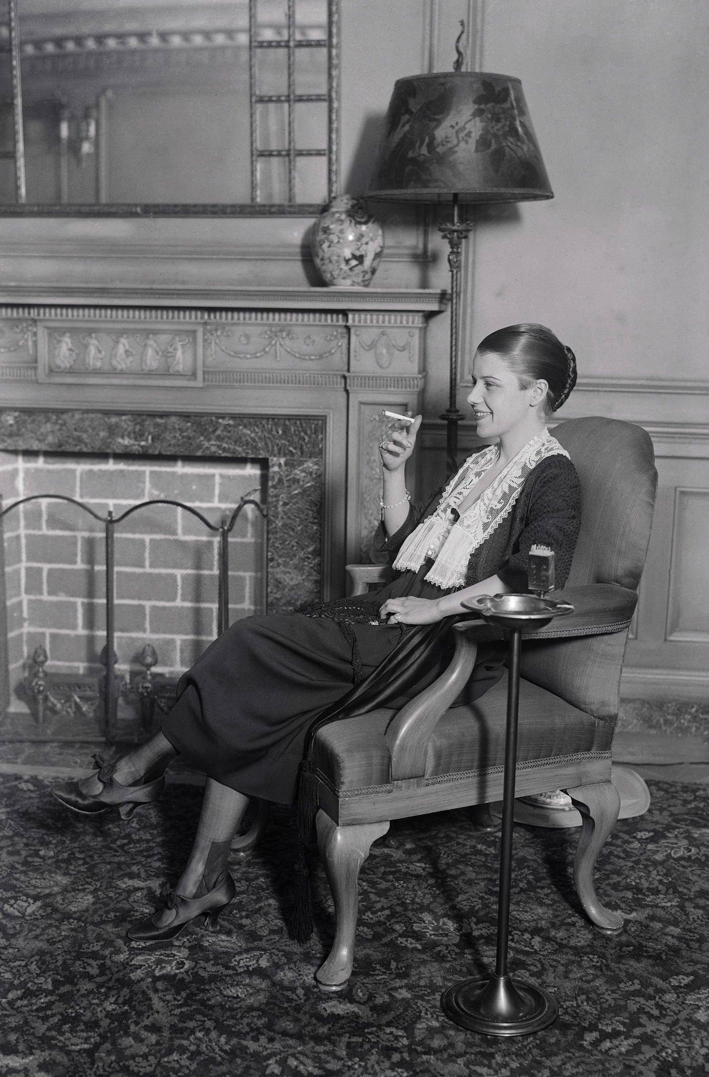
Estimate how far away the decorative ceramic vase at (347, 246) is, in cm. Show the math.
Endpoints: (346, 194), (346, 287)
True size ≈ 28.2 cm
Size in the image = 287 − 194 = 93 px
Focal length ≈ 1080 px
Depth = focal length × true size ÷ size in the image = 1080 × 28.2 ÷ 93 = 327.5 cm
